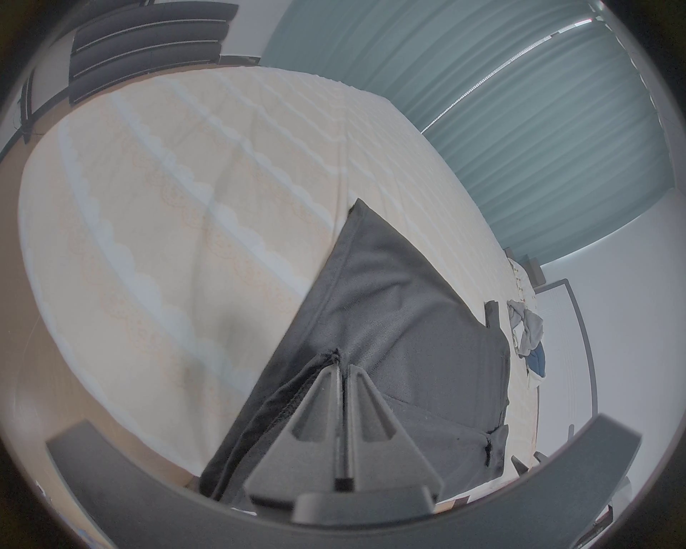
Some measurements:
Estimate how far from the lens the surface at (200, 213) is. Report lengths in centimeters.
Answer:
11.3 cm
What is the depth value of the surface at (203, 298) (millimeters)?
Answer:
99 mm
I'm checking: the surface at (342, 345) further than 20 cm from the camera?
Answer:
no
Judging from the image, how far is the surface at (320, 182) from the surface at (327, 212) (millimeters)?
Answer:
45 mm
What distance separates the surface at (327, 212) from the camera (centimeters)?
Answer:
18.8 cm
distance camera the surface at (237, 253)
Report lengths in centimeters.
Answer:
12.2 cm
